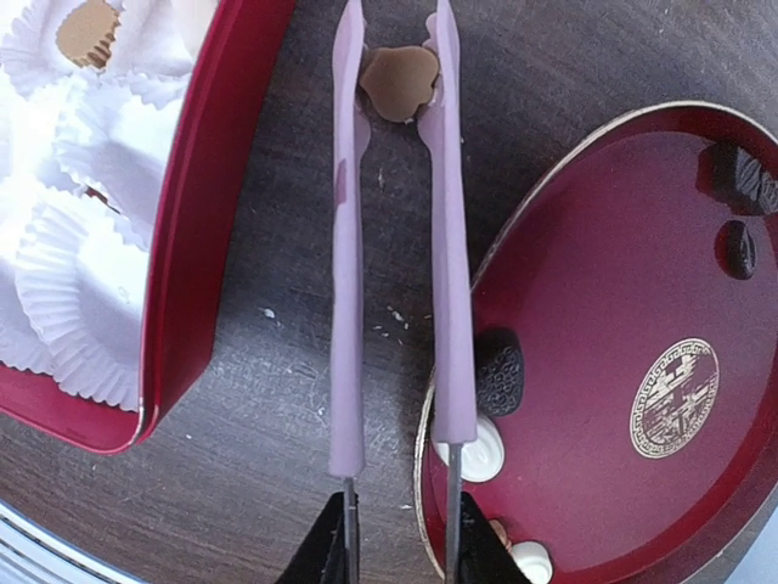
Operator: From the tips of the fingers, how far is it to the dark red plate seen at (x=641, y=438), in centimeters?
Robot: 16.0 centimeters
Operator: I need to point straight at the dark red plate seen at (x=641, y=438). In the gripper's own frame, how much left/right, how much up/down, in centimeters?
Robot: right: 12.9 centimeters, then down: 5.9 centimeters
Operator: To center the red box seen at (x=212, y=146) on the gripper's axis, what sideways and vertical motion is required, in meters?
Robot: left: 0.053 meters, then up: 0.082 meters
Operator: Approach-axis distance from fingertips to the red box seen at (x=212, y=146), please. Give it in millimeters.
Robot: 48 millimeters
